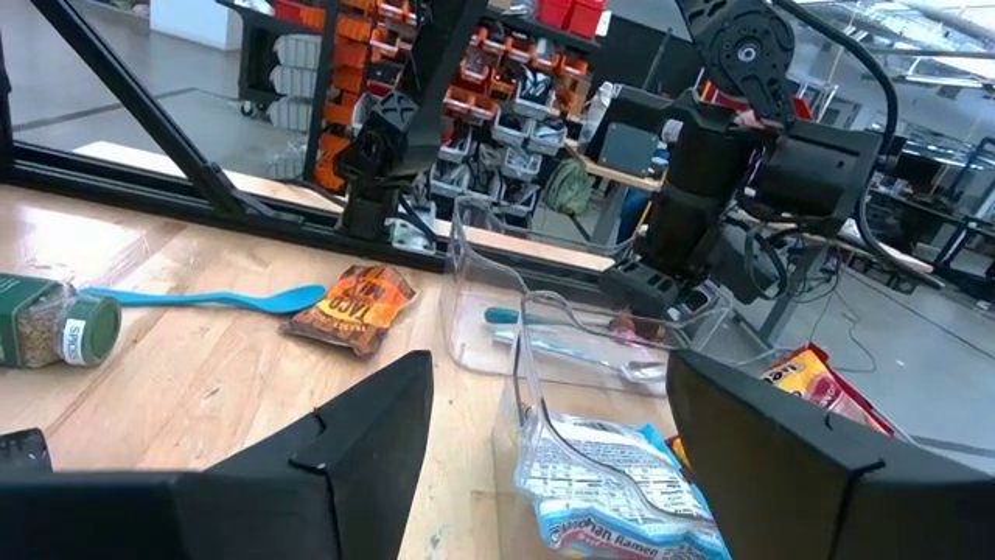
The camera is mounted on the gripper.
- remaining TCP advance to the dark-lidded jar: 17.0 cm
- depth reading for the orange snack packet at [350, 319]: 42.9 cm
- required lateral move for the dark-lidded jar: left
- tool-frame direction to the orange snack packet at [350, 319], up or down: down
